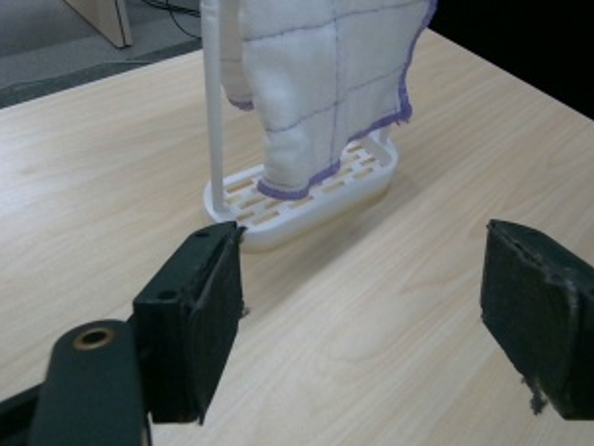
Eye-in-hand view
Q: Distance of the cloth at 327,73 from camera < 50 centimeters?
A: Yes.
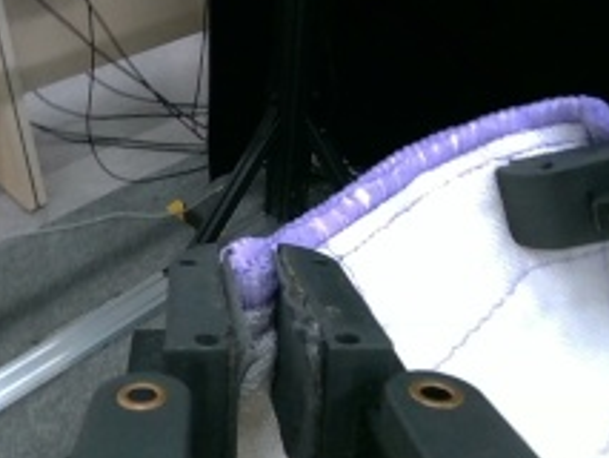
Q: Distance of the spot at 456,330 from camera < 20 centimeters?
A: Yes.
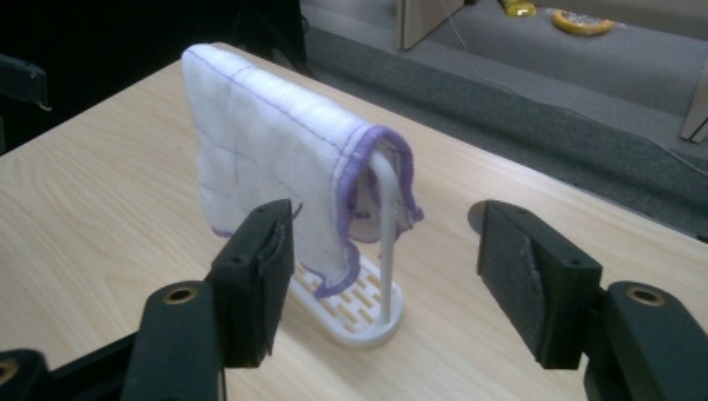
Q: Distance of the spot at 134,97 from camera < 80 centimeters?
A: Yes.
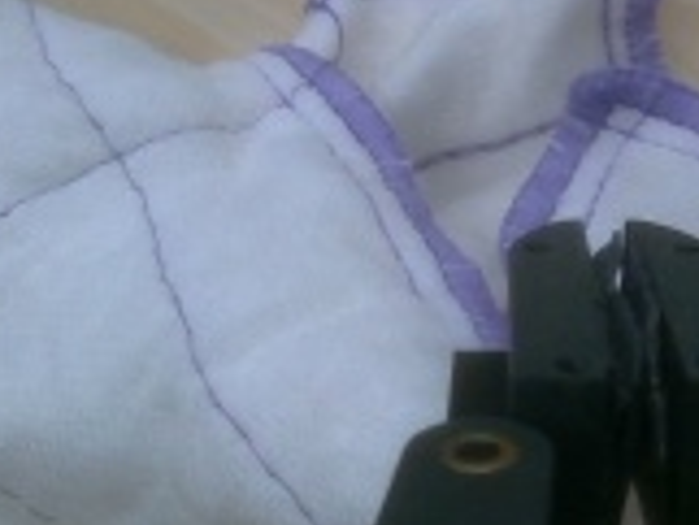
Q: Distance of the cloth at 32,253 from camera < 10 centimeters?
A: No.
